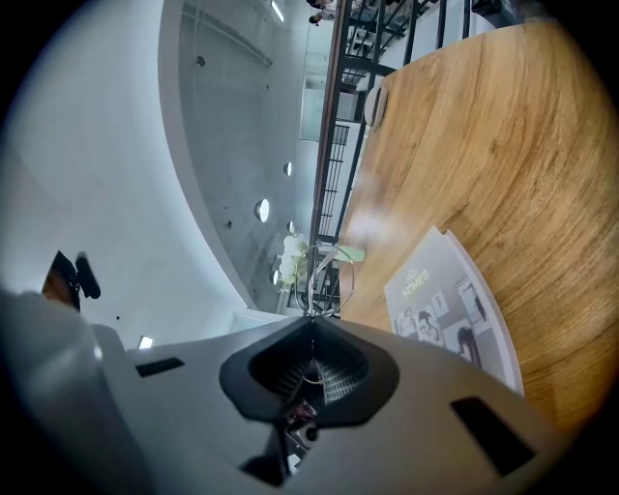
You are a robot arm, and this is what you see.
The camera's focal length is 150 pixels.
Q: Judging by depth only, is the spot at (225, 205) nearer to the viewer than the spot at (216, 322)?
A: Nope.
Q: Along the viewing direction, how far away is the spot at (404, 325), in cm?
A: Approximately 19.2cm.
Q: I want to know how far the spot at (338, 328) is from the camera. Use cm.
A: Approximately 8.5cm.
Q: How far from the camera would you say the spot at (356, 363) is, in cm?
A: Approximately 6.1cm.
